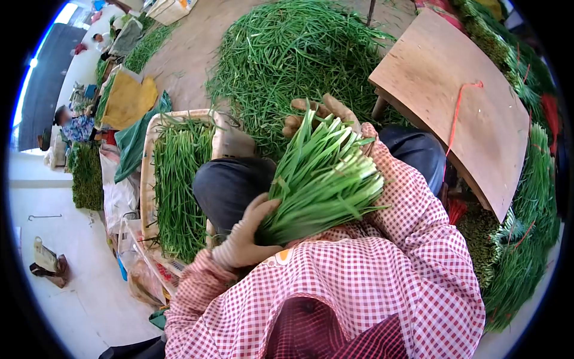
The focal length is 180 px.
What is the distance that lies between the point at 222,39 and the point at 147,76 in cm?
100.7

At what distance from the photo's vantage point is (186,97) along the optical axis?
103.6 cm

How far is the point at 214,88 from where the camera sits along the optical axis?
0.960m

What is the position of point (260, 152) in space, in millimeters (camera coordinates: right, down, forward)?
(-138, -109, 876)

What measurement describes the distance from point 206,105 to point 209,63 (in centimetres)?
33.4

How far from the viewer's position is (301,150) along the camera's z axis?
0.298 metres

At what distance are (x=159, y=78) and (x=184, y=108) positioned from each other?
0.601m

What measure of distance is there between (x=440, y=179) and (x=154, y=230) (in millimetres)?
1133

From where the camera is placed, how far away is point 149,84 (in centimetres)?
116.5

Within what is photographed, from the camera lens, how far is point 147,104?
1.144m

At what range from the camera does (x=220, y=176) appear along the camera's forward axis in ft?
1.365

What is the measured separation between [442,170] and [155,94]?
5.958ft

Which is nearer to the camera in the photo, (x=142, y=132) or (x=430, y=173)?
(x=430, y=173)

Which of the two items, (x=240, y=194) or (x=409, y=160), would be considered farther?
(x=240, y=194)

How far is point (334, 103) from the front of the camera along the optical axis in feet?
0.910

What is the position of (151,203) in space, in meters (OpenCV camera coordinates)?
(-0.667, 0.138, 0.704)

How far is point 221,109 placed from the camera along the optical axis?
37.43 inches

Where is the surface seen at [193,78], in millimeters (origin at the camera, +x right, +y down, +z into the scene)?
(-656, -671, 1015)

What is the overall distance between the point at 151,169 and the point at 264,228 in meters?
0.723

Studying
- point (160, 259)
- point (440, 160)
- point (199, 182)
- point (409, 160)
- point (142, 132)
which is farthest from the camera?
point (142, 132)

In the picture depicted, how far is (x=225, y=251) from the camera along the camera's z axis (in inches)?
11.11

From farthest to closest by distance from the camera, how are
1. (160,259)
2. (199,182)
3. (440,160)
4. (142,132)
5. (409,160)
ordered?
(142,132) → (160,259) → (199,182) → (409,160) → (440,160)
